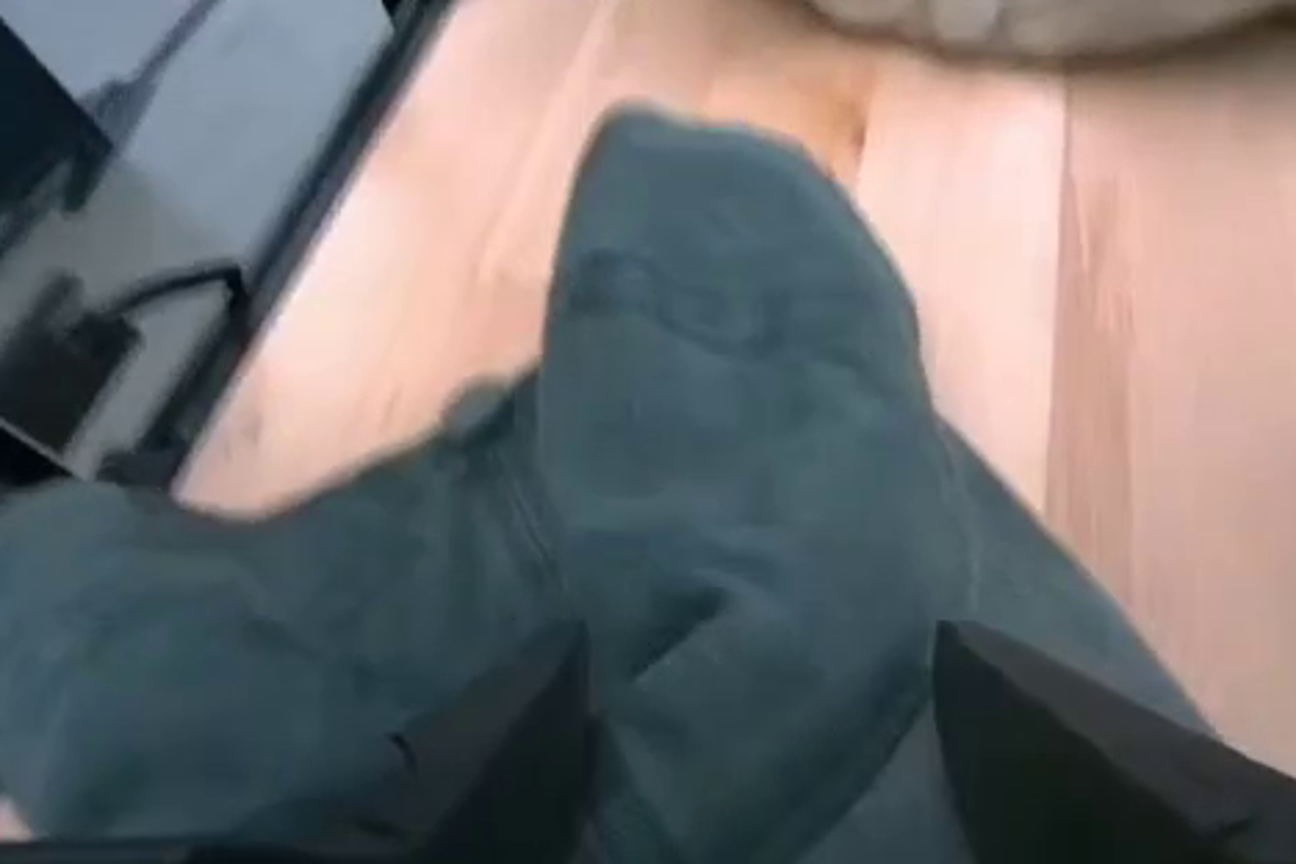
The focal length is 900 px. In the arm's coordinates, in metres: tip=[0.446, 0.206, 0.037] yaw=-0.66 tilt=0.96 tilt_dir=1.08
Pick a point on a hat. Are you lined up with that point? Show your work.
Hat: pixel (222, 666)
Spot straight below the gripper: (783, 683)
Error right in the picture ≈ -0.079 m
Error up in the picture ≈ 0.006 m
Picture right, in the arm's axes = (cos(yaw), sin(yaw)) = (cos(-0.66), sin(-0.66)) = (0.790, -0.613)
Picture up, in the arm's axes = (-sin(yaw), cos(yaw)) = (0.613, 0.790)
Move = error right × picture right + error up × picture up = -0.079 × (0.790, -0.613) + 0.006 × (0.613, 0.790) = (-0.059, 0.053) m
New position = tip + move = (0.446, 0.206) + (-0.059, 0.053) = (0.387, 0.259) m
Length of the move = √((-0.059)² + 0.053²) = 0.079 m
Lined up (within 0.02 m)? 0.079 ≥ 0.02, so no
